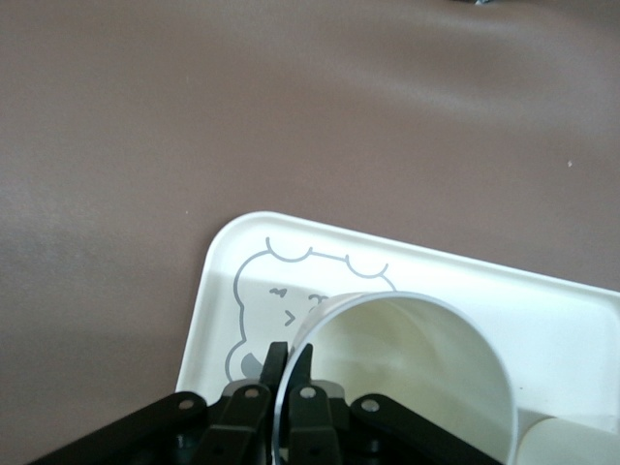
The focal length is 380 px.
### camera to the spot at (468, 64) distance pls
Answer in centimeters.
Its depth is about 26.2 cm.

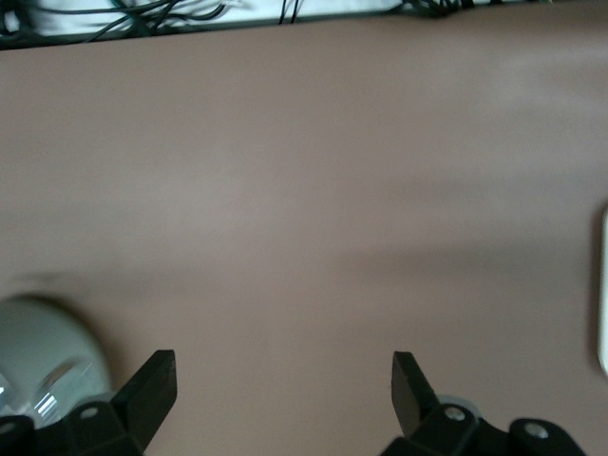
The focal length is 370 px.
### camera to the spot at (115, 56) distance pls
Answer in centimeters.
Its depth is about 44.6 cm.

